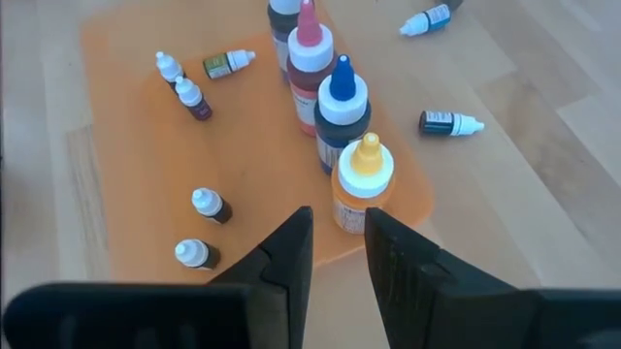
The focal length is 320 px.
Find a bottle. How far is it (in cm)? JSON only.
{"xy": [343, 106], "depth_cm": 17.0}
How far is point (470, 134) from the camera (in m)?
0.26
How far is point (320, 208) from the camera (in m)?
0.25
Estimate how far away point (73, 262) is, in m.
0.25
